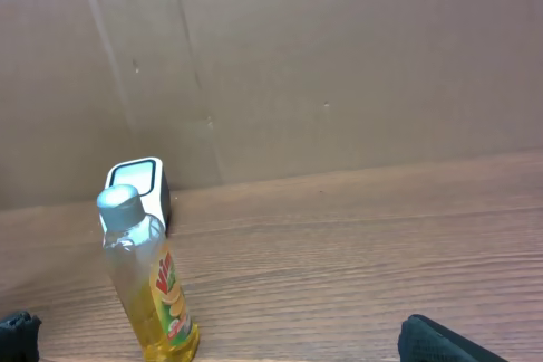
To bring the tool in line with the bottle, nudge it left.
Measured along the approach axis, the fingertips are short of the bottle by 14.9cm.
